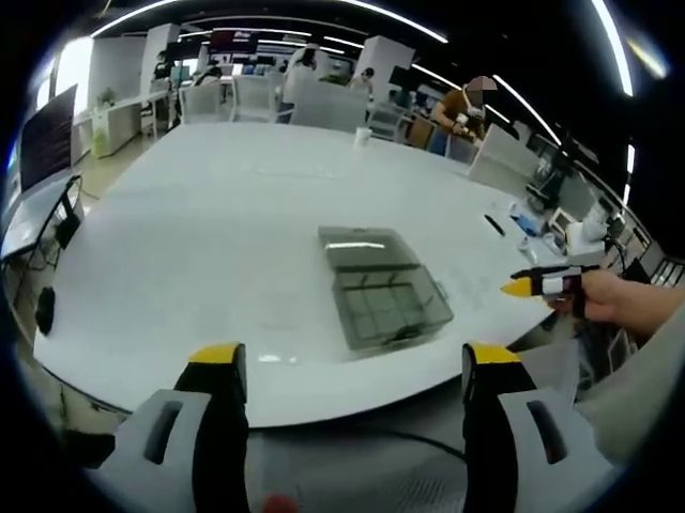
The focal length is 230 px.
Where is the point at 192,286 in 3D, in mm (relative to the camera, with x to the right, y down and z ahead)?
(-244, 60, 277)

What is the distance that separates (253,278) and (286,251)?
8.2 cm

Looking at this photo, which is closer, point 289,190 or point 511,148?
point 289,190

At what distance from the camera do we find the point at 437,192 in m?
0.792

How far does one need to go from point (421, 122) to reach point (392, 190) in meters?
3.947

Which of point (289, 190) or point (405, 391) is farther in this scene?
point (289, 190)

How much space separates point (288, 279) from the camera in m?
0.344

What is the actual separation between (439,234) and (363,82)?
4070 mm

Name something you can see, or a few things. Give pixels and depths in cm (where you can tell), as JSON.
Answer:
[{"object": "white table", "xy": [214, 235], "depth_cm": 36.3}, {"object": "fixture", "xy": [383, 301], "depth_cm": 36.0}, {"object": "person", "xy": [462, 112]}]

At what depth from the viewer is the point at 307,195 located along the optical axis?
54.0 cm

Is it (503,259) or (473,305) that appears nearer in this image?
(473,305)

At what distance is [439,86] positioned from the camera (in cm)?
399.1

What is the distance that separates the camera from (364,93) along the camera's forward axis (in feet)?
3.836

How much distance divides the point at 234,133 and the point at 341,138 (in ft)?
1.654

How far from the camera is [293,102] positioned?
3.389ft

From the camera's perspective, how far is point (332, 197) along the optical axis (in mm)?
562

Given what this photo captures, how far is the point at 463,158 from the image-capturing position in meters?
1.468

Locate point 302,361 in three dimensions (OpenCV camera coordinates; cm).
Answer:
(-6.4, 14.4, 25.5)
